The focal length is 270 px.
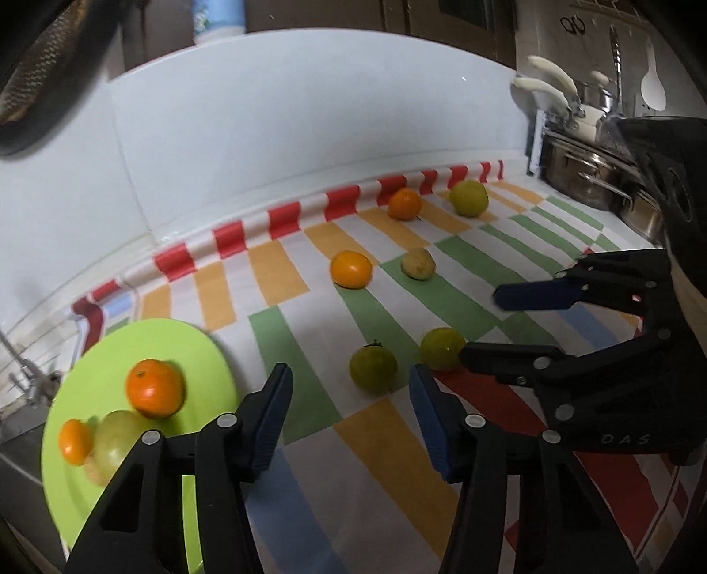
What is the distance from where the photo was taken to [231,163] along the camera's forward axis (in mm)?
246

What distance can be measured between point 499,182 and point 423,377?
48.3 centimetres

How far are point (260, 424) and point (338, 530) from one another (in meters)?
0.080

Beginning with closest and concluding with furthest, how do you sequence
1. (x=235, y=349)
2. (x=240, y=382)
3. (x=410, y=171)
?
(x=240, y=382) < (x=235, y=349) < (x=410, y=171)

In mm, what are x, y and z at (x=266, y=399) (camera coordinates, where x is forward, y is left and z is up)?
(91, 30, -36)

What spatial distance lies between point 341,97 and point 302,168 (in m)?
0.102

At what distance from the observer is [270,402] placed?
9.1 centimetres

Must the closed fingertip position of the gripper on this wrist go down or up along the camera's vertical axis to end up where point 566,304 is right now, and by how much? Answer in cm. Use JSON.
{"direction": "up", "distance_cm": 3.2}

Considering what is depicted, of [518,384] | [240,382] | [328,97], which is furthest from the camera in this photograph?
[328,97]

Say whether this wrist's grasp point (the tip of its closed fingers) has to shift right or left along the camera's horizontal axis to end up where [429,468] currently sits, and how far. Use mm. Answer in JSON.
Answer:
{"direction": "right", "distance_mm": 42}

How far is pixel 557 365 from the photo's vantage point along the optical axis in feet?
0.265

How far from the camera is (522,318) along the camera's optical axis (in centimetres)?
18.9

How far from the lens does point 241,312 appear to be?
0.219m

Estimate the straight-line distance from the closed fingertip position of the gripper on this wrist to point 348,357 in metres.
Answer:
0.049

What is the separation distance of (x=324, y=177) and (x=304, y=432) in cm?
28.3

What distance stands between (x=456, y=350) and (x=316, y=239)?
0.661ft

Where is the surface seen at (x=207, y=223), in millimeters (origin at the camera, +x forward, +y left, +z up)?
(268, 161, 87)

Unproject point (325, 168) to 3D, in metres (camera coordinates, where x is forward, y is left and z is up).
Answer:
(0.306, 0.031, 0.163)

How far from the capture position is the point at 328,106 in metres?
0.255

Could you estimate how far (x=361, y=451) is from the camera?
132mm

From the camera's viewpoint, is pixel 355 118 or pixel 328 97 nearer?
pixel 328 97

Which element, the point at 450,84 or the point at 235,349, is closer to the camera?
the point at 235,349

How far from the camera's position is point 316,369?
0.174 meters

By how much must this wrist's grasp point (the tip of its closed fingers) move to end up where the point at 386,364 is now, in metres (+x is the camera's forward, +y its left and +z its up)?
(0.019, -0.021, -0.002)

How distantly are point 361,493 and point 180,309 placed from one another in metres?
0.226

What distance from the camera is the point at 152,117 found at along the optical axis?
6.59 inches
